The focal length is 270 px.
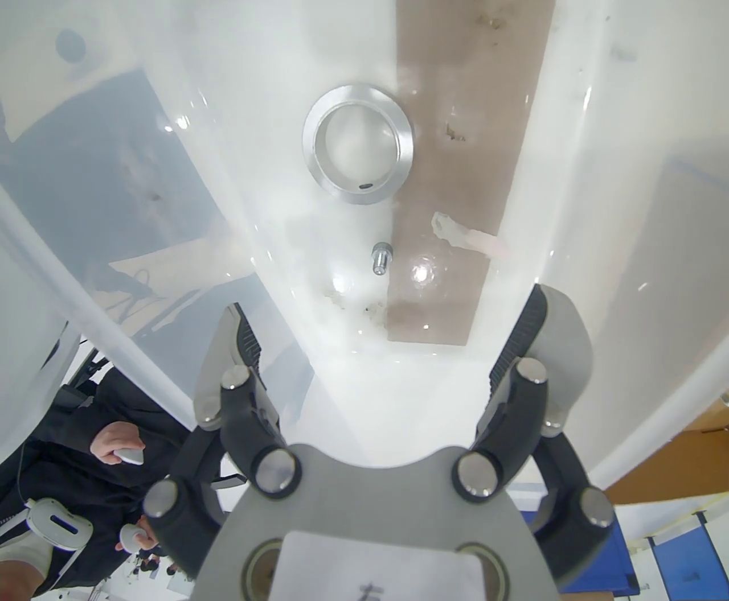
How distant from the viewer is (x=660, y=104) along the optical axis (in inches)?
4.31

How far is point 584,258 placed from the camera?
0.525 feet

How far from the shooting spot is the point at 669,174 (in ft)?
0.411

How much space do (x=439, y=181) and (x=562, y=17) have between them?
0.075 meters

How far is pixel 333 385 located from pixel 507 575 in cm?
23.8

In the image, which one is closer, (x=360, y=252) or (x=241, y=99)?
(x=241, y=99)

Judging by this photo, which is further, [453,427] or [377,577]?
[453,427]

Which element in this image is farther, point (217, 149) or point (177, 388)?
point (217, 149)

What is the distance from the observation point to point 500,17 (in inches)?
3.84

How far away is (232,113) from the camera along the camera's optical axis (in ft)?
0.408

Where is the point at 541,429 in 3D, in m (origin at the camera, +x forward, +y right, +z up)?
(0.070, 0.045, -0.038)

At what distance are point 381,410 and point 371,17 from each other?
0.308 m

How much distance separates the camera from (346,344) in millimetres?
226

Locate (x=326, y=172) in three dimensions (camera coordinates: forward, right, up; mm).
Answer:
(129, -21, 54)

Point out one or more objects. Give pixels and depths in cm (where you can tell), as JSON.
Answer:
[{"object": "metal ring", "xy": [356, 190]}, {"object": "brown cardboard strip", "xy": [472, 114], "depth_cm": 11.9}, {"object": "small bolt", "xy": [379, 259], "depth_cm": 15.6}, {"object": "clear plastic bin", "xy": [598, 171]}]

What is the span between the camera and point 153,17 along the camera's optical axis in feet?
0.328

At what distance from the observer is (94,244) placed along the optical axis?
7.8 centimetres

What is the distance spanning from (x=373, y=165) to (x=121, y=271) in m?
0.112
